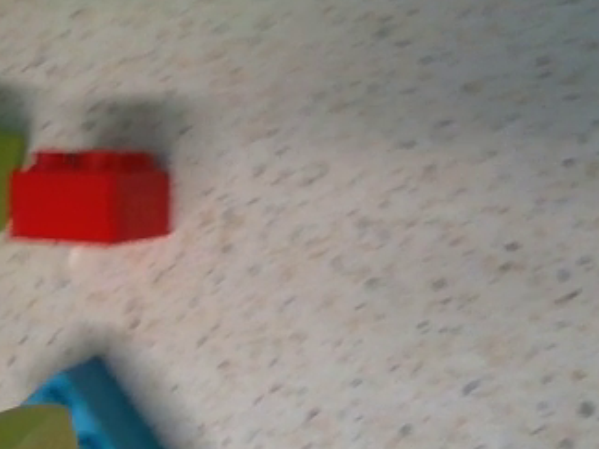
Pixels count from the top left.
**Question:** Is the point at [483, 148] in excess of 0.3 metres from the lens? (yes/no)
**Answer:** No.

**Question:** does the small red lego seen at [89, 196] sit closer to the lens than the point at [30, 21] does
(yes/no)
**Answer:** Yes.

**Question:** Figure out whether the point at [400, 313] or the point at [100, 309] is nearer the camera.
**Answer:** The point at [400, 313].

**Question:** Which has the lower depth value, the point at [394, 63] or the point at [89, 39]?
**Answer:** The point at [394, 63].

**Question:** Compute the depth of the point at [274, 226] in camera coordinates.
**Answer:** 0.204 metres.

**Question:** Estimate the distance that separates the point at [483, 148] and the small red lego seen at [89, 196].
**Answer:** 0.101 metres.

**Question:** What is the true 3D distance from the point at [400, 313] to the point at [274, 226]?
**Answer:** 0.042 metres.

